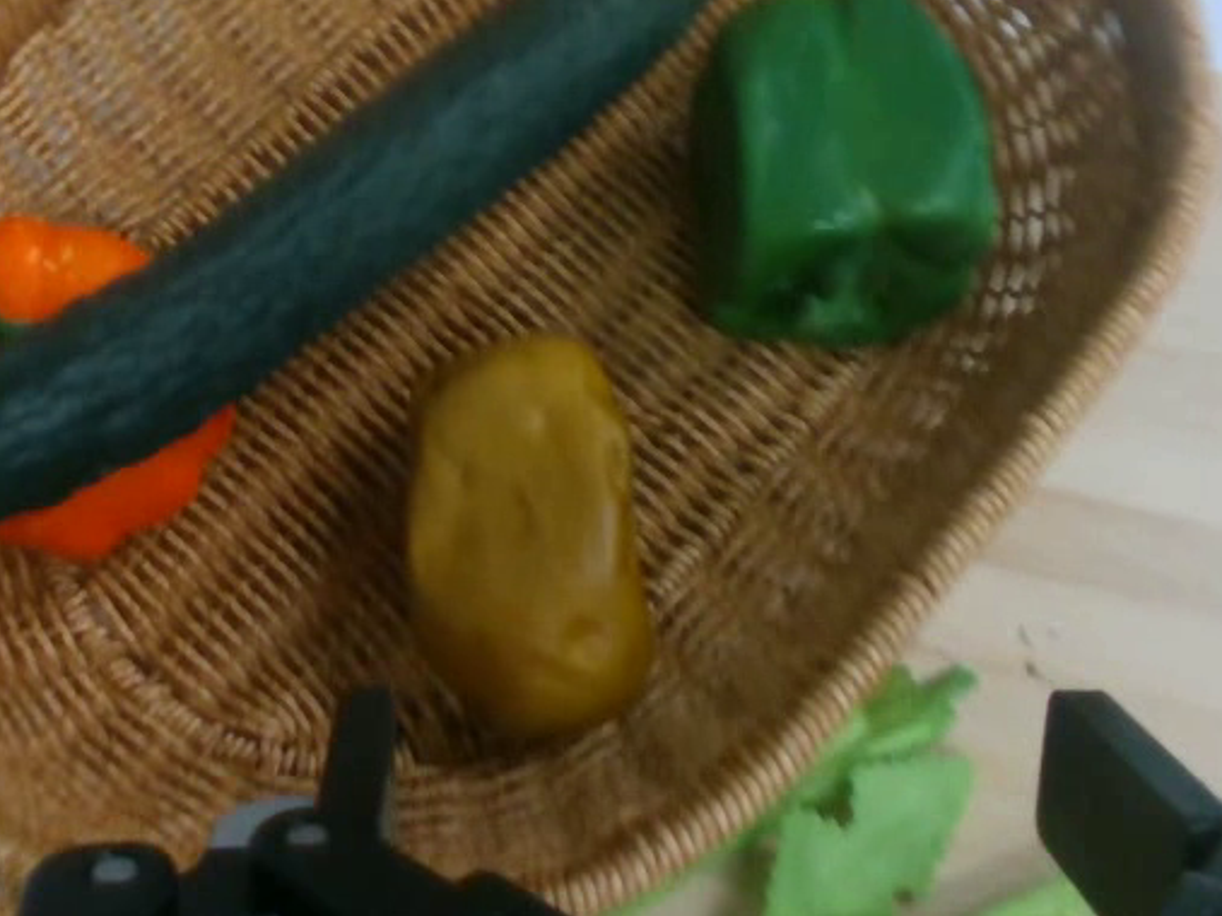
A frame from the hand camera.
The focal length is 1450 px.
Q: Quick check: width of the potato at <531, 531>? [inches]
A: 2.0in
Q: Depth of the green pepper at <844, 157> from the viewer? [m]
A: 0.333m
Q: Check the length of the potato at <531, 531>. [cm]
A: 9.0cm
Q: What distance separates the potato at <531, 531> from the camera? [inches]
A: 12.4in
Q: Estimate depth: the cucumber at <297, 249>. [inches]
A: 12.5in
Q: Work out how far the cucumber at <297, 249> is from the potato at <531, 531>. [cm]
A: 8.0cm
